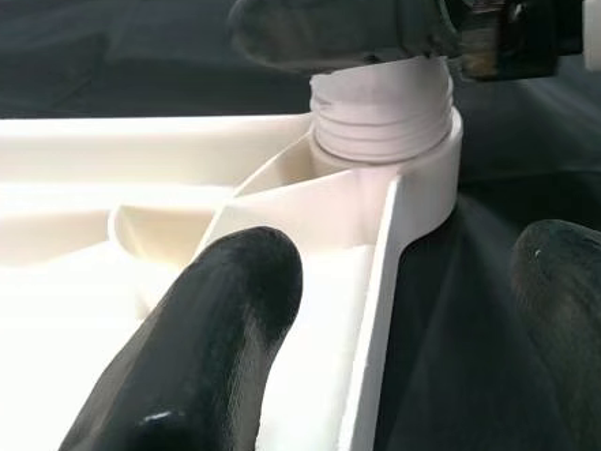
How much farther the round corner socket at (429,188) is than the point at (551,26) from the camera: 6.1 cm.
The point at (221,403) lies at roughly 6.2 cm from the camera.
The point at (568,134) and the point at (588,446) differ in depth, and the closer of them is the point at (588,446).
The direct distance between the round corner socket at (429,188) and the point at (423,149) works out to 1.4 cm.
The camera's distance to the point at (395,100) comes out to 17.0 cm.
